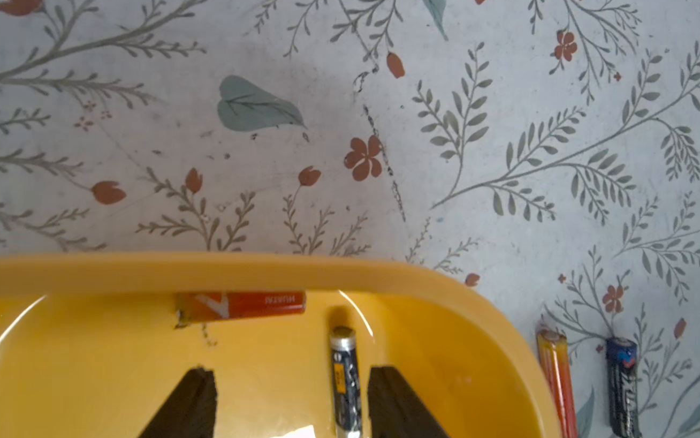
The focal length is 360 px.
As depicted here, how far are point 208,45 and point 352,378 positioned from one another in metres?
0.122

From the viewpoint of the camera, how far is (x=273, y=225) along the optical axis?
0.129m

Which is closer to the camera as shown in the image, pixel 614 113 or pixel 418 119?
pixel 418 119

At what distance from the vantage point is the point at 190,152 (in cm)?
11.6

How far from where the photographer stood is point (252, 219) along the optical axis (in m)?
0.126

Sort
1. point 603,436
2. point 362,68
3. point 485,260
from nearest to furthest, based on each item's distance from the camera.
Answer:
point 362,68 < point 485,260 < point 603,436

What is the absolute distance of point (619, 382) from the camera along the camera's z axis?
19.0 centimetres

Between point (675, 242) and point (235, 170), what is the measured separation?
0.210m

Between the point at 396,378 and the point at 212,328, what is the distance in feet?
0.211

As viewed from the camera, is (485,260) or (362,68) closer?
(362,68)

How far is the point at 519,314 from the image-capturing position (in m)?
0.170

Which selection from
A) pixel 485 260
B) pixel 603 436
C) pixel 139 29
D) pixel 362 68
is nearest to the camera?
pixel 139 29

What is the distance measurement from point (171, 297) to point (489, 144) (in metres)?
0.135

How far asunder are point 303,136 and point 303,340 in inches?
2.74

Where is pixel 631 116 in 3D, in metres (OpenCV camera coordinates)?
(0.127, -0.045, 0.181)

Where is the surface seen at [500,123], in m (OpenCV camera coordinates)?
(0.061, -0.038, 0.157)

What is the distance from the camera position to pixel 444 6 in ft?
0.470

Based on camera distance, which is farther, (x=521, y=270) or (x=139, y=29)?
(x=521, y=270)

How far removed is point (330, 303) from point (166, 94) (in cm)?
9.2

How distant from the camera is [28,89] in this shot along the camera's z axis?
0.319ft

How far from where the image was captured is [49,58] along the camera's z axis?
0.098 meters

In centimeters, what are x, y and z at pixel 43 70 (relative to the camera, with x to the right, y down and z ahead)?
(-9.7, -4.4, 9.8)

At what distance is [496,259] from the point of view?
16.3cm
